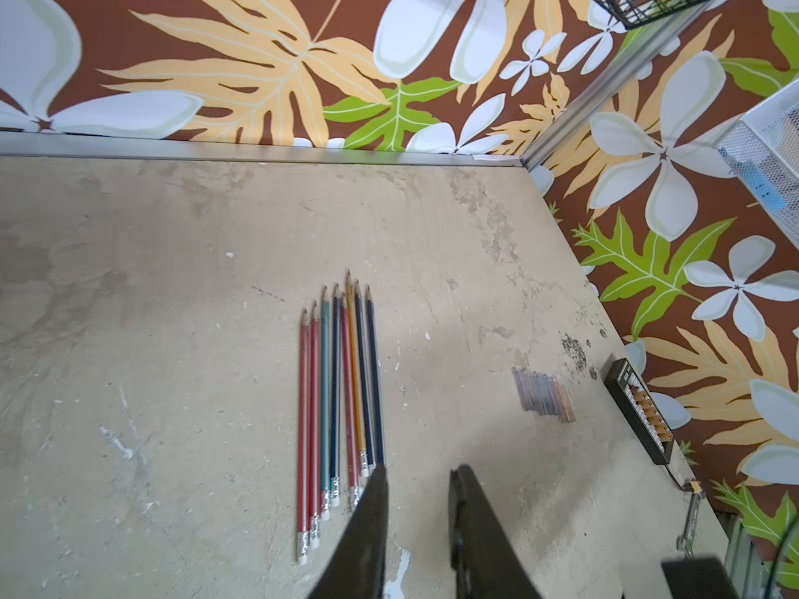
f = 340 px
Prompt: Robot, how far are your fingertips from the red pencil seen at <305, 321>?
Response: Approx. 24.5 centimeters.

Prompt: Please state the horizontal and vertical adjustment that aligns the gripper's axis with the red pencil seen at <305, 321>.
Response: 10.8 centimeters to the left, then 7.3 centimeters down.

